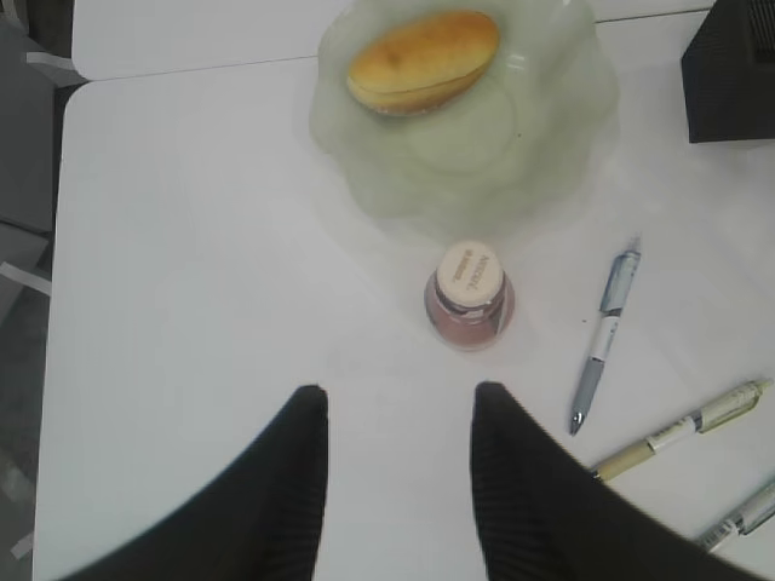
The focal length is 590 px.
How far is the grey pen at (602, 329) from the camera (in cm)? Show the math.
Real size ≈ 14.4 cm
Edges: (570, 427), (633, 240)
Size in pixels = √((633 − 570)² + (427 − 240)²) = 197 px
Distance = focal length × real size ÷ size in pixels = 590 × 14.4 ÷ 197 = 43.1 cm
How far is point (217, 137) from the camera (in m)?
0.506
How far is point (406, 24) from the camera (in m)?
0.445
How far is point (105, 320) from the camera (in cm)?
48.7
